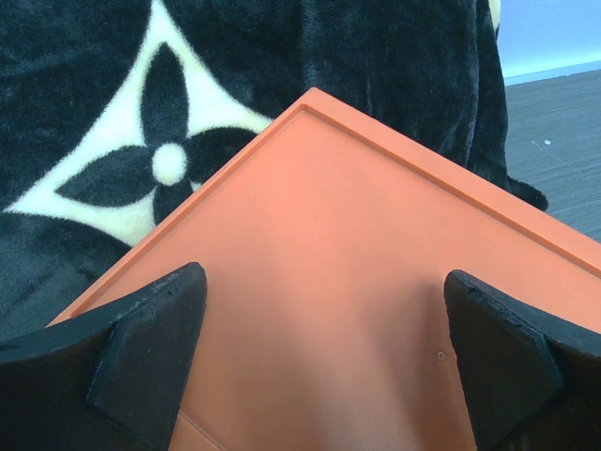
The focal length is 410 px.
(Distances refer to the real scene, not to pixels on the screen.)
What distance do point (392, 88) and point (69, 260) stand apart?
20.2 cm

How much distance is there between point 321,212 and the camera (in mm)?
162

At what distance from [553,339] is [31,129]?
228mm

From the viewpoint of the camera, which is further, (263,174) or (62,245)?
(62,245)

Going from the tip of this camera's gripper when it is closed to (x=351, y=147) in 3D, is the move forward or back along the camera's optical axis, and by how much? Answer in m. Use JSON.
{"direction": "forward", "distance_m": 0.028}

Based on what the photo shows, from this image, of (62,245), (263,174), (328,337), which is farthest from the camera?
(62,245)

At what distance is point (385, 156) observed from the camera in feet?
0.574

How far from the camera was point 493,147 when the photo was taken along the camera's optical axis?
30.8 centimetres

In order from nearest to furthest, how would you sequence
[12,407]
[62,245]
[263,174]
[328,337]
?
1. [12,407]
2. [328,337]
3. [263,174]
4. [62,245]

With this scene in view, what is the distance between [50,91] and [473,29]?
251 mm

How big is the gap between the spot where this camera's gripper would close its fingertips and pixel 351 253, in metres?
0.014

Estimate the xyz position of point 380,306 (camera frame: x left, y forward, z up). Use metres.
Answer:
(-0.029, 0.143, -0.029)

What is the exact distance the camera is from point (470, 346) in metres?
0.117

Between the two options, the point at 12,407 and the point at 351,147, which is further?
the point at 351,147

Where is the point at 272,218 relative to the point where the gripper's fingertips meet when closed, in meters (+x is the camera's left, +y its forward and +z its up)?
(0.019, 0.012, 0.022)

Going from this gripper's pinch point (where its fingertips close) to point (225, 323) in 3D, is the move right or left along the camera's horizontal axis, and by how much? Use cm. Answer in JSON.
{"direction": "left", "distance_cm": 3.4}

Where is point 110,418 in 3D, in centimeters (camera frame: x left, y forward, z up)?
(4.0, 8.8, -4.1)

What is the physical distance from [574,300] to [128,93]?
220mm

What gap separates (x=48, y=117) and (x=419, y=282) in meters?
0.188

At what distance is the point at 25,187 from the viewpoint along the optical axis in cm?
20.6

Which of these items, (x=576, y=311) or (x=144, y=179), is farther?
(x=144, y=179)

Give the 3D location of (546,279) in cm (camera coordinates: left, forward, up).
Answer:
(-9.4, 14.8, -2.1)

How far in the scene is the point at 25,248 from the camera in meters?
0.213

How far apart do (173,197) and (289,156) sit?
0.273 ft

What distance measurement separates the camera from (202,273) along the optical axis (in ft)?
0.486

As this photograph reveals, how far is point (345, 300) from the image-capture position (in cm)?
14.5

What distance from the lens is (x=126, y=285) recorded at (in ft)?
0.488
